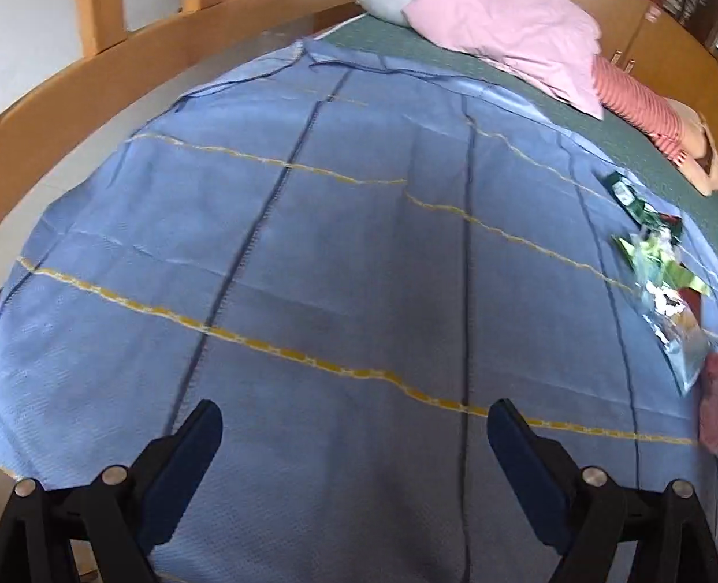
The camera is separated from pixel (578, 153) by 438 millimeters.
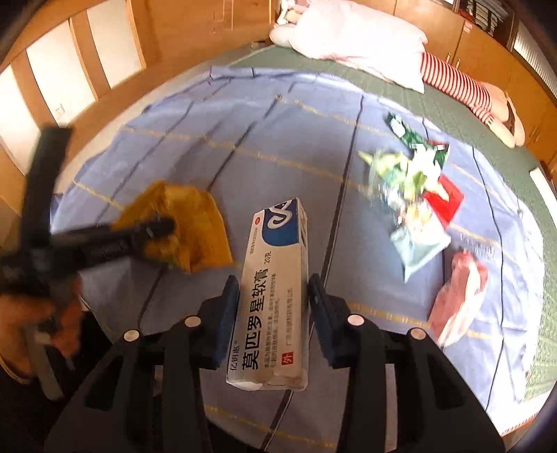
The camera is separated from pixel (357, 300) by 201 millimeters.
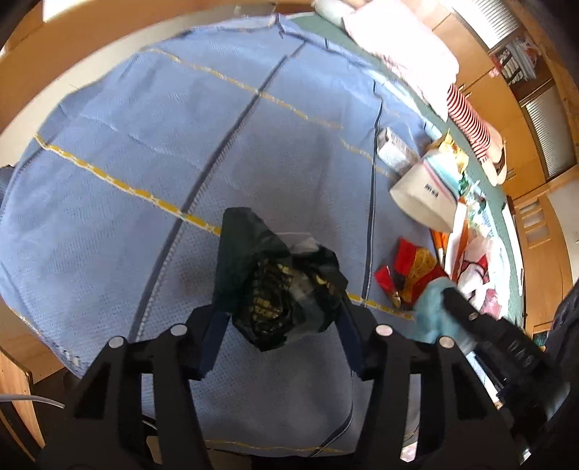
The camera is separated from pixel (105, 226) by 109 millimeters.
